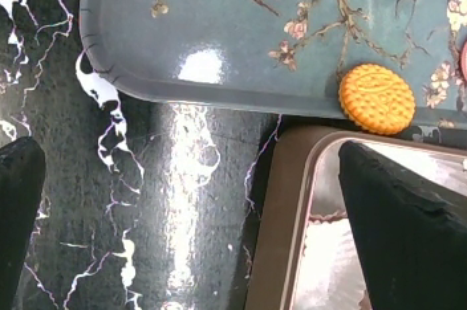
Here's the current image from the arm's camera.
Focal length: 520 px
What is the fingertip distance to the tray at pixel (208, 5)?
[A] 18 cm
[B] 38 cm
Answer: A
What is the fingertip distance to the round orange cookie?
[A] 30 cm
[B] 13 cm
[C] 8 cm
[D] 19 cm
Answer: D
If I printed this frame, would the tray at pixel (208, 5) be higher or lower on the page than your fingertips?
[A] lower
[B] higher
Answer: B
